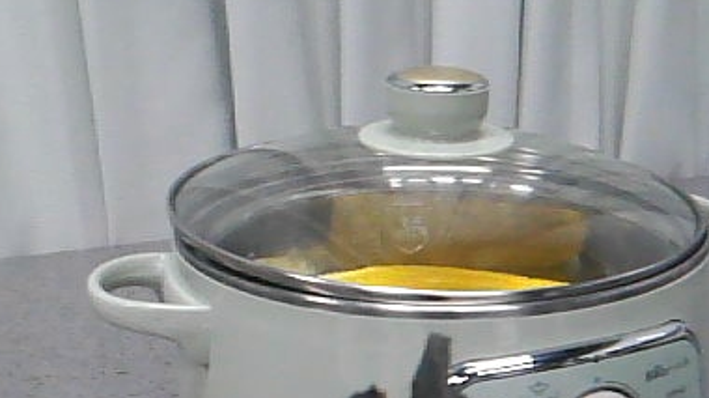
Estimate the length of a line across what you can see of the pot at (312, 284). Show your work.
True span ≈ 24.7 cm
Edge pixels: (88, 282), (706, 329)
Span in pixels = sqrt((706 - 88)^2 + (329 - 282)^2) = 620 px
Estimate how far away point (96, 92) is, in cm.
75.7
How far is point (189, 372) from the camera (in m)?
0.374
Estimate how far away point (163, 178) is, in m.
0.805
